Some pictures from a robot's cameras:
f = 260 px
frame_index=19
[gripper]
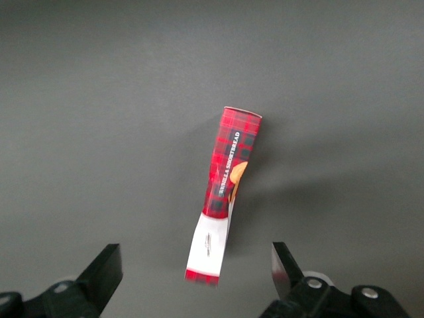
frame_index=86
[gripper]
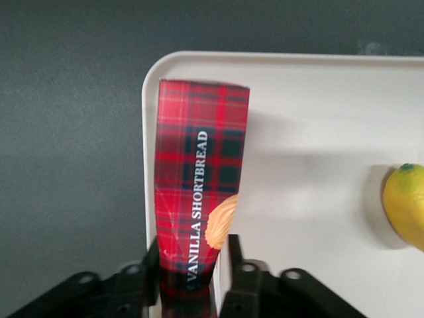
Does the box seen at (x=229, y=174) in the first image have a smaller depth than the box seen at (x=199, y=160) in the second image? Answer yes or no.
No
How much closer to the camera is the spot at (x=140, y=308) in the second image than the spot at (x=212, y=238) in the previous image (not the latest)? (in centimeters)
20.9 cm
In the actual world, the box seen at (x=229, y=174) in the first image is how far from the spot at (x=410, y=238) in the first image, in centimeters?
30.2 cm
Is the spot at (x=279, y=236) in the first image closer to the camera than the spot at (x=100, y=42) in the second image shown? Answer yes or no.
No
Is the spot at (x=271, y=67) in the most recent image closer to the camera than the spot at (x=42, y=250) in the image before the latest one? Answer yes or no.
Yes
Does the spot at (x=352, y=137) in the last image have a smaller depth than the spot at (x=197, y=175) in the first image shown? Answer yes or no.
Yes
